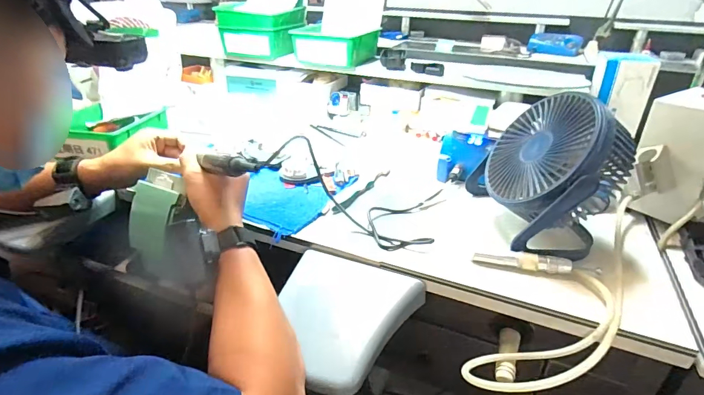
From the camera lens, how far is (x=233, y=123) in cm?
84.3

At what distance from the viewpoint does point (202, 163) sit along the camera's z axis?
0.481 metres

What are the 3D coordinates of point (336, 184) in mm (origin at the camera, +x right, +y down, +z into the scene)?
(-25, -21, 631)

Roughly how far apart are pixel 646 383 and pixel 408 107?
606mm

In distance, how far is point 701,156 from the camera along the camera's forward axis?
48.7 centimetres

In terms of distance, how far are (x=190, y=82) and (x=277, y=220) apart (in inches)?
27.22

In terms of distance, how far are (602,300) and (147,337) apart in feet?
2.555

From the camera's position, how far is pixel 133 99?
2.890 feet

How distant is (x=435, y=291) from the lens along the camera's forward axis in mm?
460

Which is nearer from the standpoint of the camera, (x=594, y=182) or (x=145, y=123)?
(x=594, y=182)

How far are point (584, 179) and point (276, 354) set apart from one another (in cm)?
36.9

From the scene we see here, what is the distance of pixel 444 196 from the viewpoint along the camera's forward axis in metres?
0.605

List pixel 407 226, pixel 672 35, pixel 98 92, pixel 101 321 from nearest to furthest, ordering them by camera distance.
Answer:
pixel 407 226
pixel 101 321
pixel 98 92
pixel 672 35

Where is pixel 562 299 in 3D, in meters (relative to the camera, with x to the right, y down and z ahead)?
(0.231, 0.112, 0.431)

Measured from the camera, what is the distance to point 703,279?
452mm

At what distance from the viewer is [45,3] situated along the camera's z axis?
0.318m

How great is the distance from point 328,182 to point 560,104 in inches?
13.40

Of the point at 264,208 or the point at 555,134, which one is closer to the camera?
the point at 555,134

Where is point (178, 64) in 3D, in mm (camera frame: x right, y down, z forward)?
(-439, -338, 997)

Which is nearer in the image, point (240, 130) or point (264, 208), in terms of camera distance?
point (264, 208)

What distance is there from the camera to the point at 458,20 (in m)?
2.144

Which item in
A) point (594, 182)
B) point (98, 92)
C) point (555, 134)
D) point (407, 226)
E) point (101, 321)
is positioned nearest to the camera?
point (594, 182)

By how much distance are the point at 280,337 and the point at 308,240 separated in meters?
0.153
